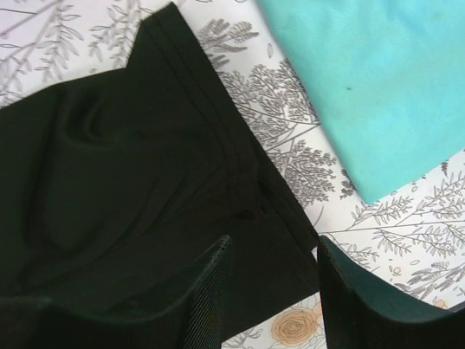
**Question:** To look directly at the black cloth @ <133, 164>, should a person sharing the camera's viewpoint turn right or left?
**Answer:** left

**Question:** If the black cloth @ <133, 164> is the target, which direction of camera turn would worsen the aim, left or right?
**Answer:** right

